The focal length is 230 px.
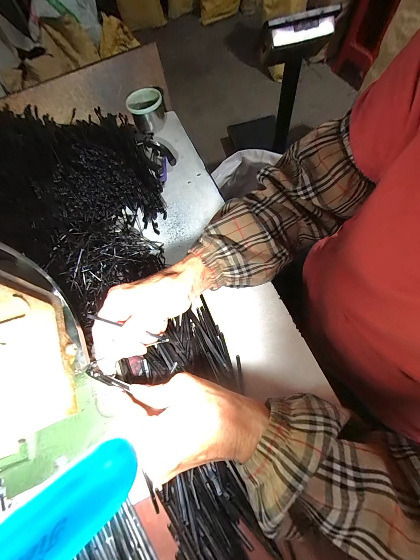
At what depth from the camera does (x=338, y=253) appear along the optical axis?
0.286 m

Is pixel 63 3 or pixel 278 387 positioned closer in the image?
pixel 278 387

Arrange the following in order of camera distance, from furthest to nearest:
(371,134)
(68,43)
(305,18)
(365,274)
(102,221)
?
(68,43), (305,18), (102,221), (365,274), (371,134)

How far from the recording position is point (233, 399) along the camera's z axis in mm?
189

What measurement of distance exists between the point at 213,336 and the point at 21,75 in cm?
159.3

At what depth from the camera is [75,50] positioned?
60.18 inches

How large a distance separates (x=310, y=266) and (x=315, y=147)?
0.568 feet

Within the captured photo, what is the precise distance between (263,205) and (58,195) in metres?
0.292

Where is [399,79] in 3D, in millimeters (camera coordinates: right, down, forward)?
(156, -165, 192)

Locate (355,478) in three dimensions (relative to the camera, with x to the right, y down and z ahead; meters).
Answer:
(0.106, 0.144, 0.170)

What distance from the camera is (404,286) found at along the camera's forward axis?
21.5cm

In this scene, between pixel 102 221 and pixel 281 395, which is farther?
pixel 102 221

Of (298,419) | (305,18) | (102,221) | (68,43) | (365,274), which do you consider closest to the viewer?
(298,419)

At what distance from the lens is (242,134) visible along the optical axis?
1530mm

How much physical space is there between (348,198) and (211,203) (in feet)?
0.676

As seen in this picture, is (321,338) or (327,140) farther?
(321,338)

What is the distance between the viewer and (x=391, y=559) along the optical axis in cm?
14.9

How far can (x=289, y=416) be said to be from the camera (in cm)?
18.8

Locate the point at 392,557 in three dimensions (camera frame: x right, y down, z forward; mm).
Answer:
(116, 177, 149)

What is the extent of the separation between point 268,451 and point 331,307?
0.757 ft

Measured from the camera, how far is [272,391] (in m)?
0.270

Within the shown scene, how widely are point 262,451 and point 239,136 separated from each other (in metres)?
1.734

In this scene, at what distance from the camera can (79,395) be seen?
10.90 inches
